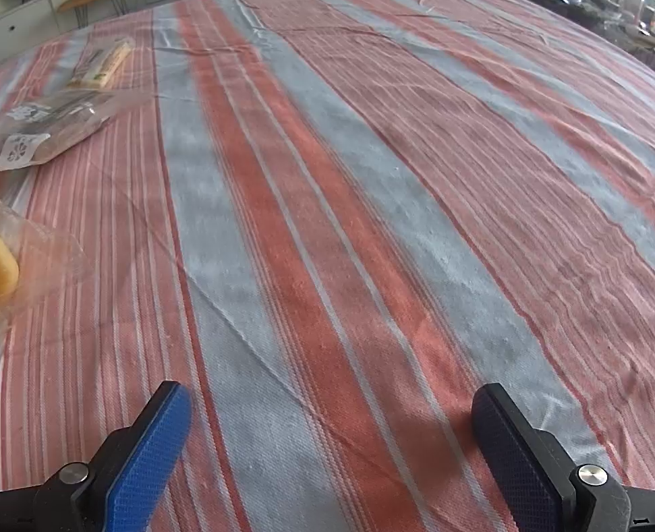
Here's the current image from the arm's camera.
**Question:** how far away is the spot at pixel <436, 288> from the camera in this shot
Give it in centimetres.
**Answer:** 14.7cm

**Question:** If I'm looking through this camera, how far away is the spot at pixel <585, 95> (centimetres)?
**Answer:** 26.4cm

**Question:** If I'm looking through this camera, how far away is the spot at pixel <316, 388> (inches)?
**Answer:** 4.8in

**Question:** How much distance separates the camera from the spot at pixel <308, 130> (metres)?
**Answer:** 0.215m

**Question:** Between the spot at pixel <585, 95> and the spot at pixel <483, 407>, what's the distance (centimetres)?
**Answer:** 28.7cm

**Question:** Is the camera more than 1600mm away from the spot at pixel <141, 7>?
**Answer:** yes

